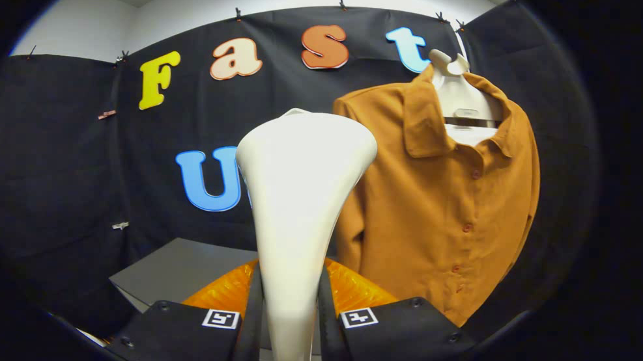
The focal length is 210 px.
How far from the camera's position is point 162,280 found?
1.116 feet

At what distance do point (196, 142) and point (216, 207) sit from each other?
343 mm

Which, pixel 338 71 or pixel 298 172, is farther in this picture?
pixel 338 71

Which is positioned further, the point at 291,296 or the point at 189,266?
the point at 189,266

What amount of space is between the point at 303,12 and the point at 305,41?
213mm

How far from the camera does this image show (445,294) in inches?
11.73

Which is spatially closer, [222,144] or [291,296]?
[291,296]

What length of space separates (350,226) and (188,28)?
1223mm

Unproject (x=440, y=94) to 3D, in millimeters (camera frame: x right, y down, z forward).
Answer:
(188, -145, 267)

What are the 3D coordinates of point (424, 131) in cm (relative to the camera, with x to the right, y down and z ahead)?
(13.8, -7.2, 25.3)

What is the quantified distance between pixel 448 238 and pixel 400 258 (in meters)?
0.086

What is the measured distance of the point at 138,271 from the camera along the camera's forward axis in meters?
0.338

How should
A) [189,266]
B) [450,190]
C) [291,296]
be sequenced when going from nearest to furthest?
[291,296], [450,190], [189,266]

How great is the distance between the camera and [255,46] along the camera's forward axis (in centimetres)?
69.1

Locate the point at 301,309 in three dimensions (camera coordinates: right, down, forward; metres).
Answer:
(-0.008, 0.086, 0.102)

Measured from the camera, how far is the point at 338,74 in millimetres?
731

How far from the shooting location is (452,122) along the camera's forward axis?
0.269m

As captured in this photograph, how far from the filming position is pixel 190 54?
67.4 centimetres

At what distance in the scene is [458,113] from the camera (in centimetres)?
25.8

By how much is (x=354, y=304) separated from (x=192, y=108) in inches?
38.29

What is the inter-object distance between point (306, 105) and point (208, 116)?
41.7 cm

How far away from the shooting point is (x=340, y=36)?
686mm

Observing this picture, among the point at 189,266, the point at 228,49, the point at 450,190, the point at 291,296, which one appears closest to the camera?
the point at 291,296
